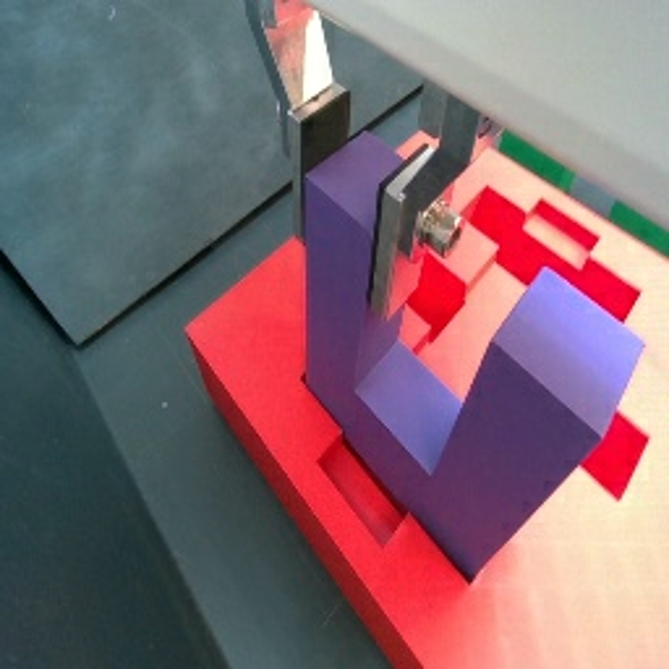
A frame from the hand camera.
Give a pixel on a rectangular cutout, and its distance along the optical axis in cm. Answer in JSON.
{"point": [364, 489], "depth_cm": 19.7}
depth check: the spot at (440, 341) vs the spot at (385, 312), which is farther
Answer in JSON.
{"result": "spot at (440, 341)"}
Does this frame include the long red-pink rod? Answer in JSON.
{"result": false}
Tell me the distance between the camera and the spot at (239, 270). Give it in cm. Answer in JSON.
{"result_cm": 32.1}
